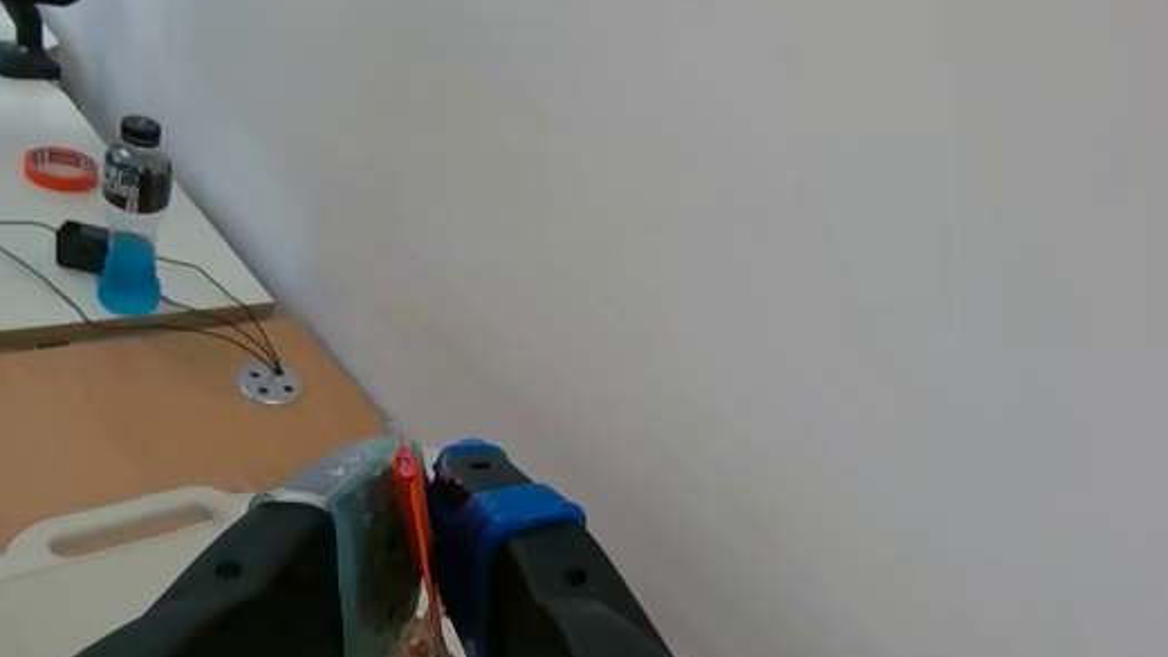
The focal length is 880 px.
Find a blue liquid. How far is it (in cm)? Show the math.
Location: (128, 288)
Edges: (128, 234), (128, 315)
Apparent span = 315 - 234 = 81 px
True span ≈ 9.2 cm
Distance = focal length * true span / apparent span = 880 * 9.2 / 81 = 100.0 cm
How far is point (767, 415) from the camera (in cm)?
66.4
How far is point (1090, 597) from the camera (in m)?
0.53
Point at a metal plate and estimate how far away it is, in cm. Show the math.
Location: (272, 389)
Edges: (237, 379), (304, 390)
Apparent span = sqrt((304 - 237)^2 + (390 - 379)^2) = 68 px
True span ≈ 7.6 cm
Distance = focal length * true span / apparent span = 880 * 7.6 / 68 = 98.4 cm
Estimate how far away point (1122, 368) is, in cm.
49.0
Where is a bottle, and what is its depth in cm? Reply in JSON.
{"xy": [137, 167], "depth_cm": 90.9}
